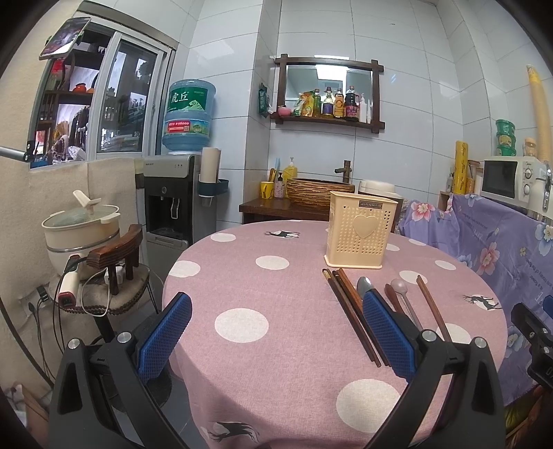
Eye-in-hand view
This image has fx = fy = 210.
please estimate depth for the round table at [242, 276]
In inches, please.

roughly 15.0 inches

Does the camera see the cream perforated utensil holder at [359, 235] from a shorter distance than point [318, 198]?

yes

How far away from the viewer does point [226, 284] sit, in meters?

roughly 0.350 meters

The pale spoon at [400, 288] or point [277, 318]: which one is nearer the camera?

point [277, 318]

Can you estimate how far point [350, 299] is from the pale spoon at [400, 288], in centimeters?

roughly 10.8 centimeters

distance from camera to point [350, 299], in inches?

roughly 12.6 inches

